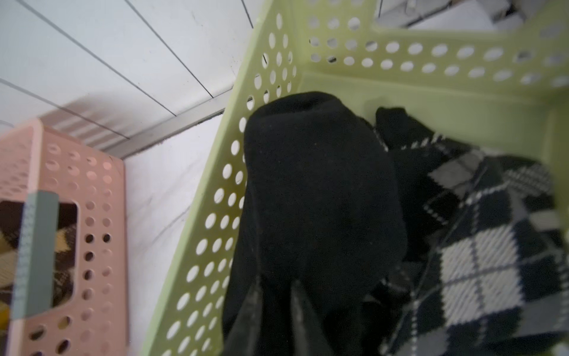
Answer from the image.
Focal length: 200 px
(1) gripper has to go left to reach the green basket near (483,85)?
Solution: no
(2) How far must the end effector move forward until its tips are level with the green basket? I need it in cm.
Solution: ~9.7 centimeters
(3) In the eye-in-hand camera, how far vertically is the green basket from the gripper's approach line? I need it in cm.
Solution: up 7.9 centimeters
